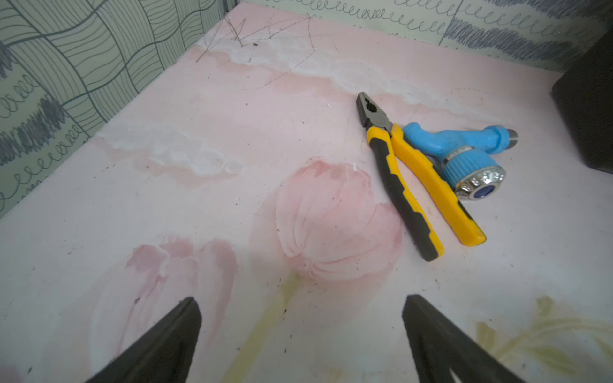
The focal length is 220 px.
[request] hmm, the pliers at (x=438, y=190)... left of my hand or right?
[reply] With the gripper as reference, the pliers at (x=438, y=190) sit to the right.
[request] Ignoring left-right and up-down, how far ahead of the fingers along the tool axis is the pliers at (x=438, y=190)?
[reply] Counting only the direction the gripper points, the pliers at (x=438, y=190) are ahead of the jaw tips by 10.1 cm.
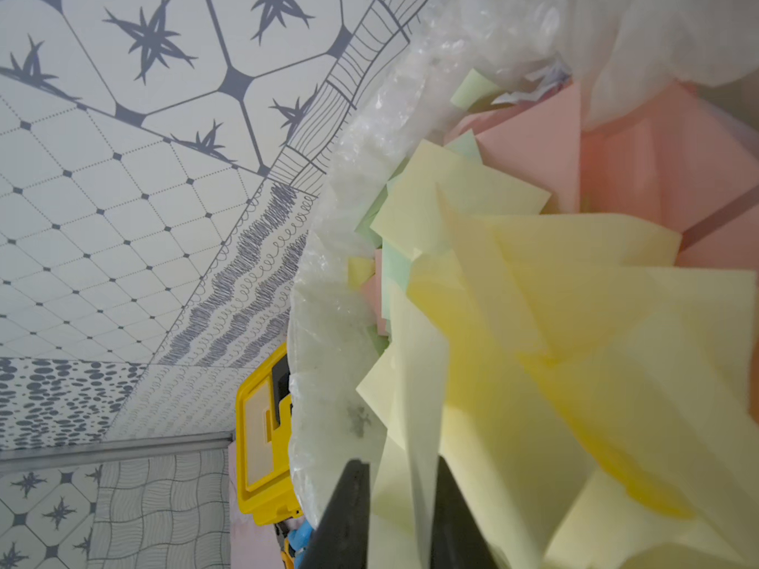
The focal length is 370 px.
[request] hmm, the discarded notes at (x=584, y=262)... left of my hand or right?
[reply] With the gripper as reference, the discarded notes at (x=584, y=262) sit to the right.
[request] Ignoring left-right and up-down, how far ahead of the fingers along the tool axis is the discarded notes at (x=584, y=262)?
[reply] Counting only the direction the gripper points, the discarded notes at (x=584, y=262) are ahead of the jaw tips by 3.4 cm.
